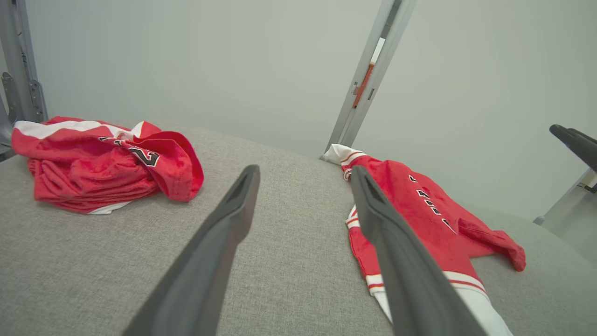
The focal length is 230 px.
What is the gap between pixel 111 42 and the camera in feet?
2.117

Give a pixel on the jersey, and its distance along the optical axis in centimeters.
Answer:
[419, 219], 31.2 centimeters

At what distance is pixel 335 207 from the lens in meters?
0.333

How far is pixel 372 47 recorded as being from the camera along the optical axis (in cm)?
64.8

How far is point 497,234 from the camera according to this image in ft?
1.108

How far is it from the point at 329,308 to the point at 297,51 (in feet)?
2.088

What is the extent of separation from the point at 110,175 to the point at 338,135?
0.656m

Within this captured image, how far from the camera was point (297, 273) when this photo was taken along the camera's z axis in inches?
8.94

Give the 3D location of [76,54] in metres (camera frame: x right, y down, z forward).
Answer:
(-0.671, -0.320, 0.659)

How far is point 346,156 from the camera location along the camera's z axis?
0.460 meters

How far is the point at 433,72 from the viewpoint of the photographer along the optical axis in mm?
667

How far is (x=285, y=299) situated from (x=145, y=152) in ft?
0.658

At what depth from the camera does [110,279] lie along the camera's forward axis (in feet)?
0.586

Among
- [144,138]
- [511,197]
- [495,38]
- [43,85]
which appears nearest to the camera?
[144,138]

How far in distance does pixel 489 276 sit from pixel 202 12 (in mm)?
828

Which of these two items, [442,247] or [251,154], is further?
[251,154]

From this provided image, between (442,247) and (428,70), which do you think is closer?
(442,247)

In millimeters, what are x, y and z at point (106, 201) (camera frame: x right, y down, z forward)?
(-191, 41, 222)
